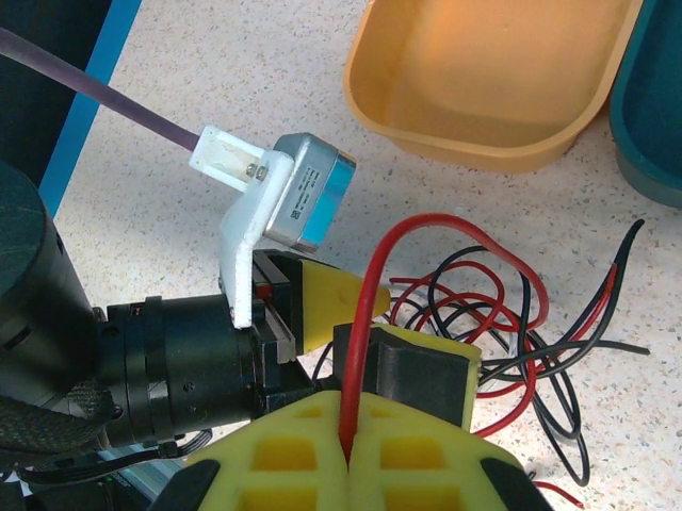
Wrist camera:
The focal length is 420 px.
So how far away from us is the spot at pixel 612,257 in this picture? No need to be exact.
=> approx. 26 cm
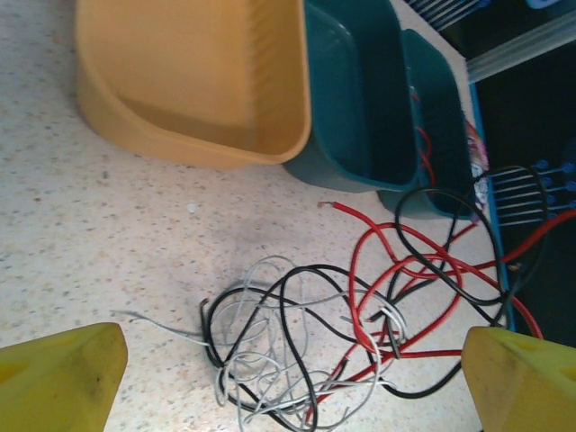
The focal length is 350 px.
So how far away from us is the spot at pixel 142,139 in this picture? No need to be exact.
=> approx. 20 cm
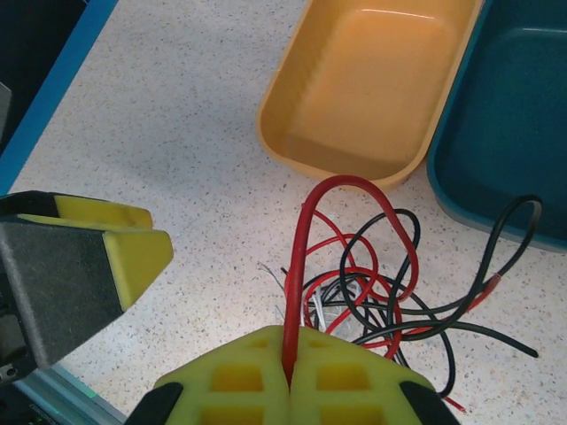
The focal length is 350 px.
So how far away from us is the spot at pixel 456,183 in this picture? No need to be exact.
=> approx. 33 cm
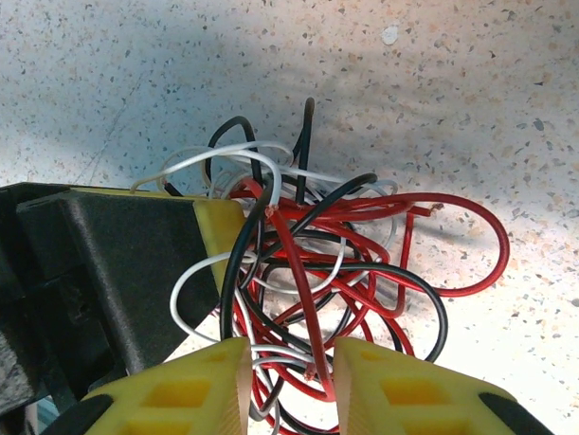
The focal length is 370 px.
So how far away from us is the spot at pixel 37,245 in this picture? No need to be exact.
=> approx. 9 cm
